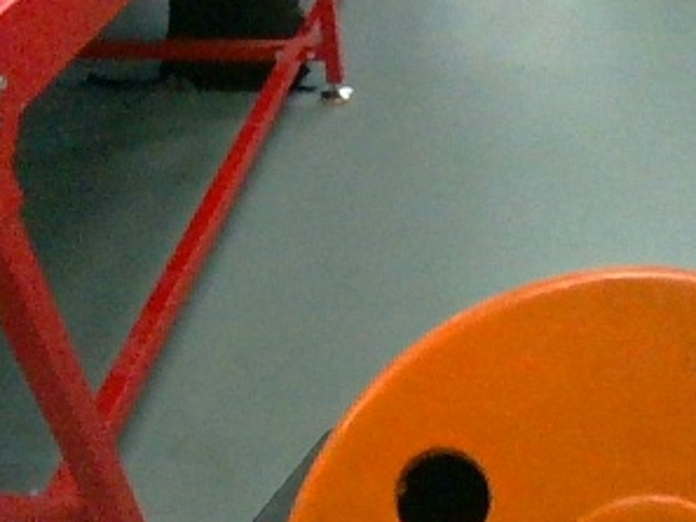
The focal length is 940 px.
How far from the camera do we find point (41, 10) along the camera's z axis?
971mm

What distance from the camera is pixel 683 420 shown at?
73 millimetres

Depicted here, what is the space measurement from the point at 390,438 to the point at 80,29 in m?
1.05

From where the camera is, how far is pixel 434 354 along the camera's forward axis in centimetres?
7.7

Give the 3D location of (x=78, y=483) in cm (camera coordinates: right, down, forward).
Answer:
(-31.6, 26.3, 119.1)

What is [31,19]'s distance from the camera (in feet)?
3.12

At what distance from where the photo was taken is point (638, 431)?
0.240 feet

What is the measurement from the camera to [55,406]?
1.09 m

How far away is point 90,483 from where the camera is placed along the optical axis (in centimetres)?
119.0

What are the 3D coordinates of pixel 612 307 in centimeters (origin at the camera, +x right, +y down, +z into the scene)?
(2.1, 0.4, 7.3)

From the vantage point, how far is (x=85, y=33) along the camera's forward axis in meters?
1.06

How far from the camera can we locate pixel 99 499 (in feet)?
3.97

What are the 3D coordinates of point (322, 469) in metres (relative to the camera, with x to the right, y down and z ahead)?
(-0.002, 0.017, 0.077)

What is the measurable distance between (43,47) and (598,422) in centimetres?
98.7
